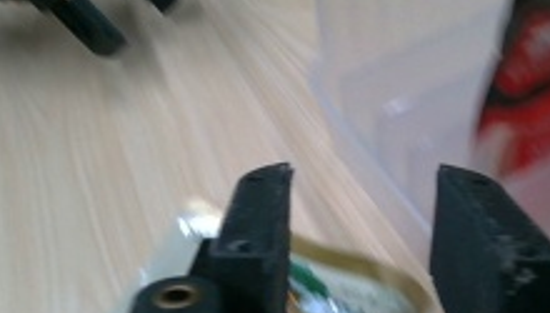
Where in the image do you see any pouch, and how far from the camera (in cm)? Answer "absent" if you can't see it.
column 331, row 306, 20.2 cm
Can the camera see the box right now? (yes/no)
Yes.
